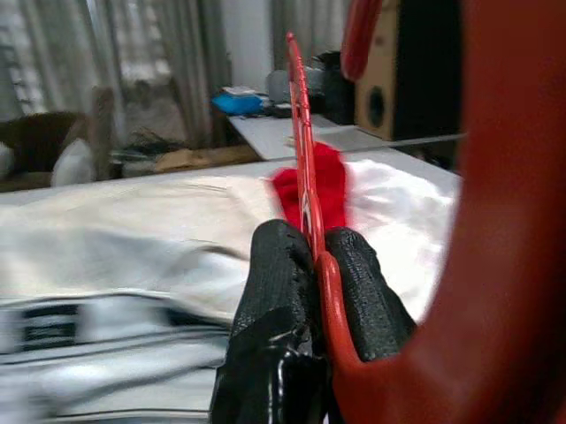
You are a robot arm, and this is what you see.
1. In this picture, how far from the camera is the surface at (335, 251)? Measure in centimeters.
7.9
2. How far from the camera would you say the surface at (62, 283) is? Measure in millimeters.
236
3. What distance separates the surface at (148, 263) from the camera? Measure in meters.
0.231
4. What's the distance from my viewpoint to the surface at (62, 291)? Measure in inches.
9.2
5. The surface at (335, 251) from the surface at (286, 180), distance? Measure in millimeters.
333
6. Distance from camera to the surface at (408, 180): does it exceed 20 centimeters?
Yes.
